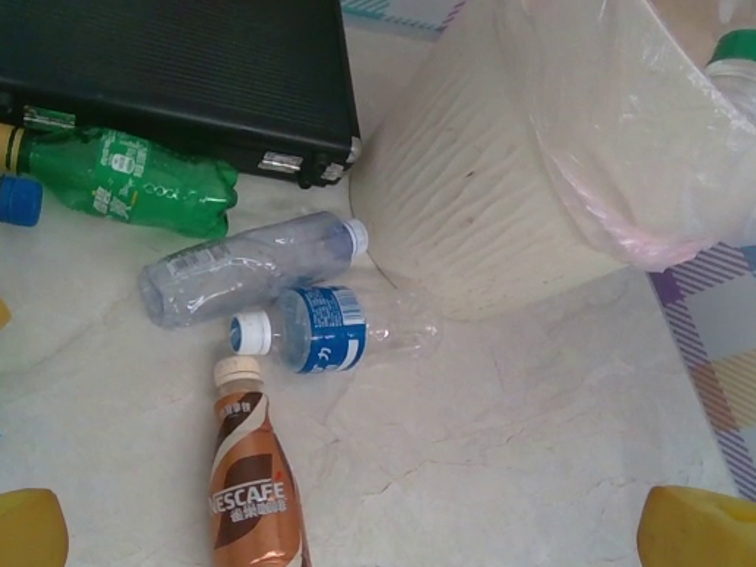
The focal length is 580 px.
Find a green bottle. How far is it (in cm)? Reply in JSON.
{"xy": [112, 175], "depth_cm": 37.4}
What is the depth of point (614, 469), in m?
0.568
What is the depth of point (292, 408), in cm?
43.5
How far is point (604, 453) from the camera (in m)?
0.569
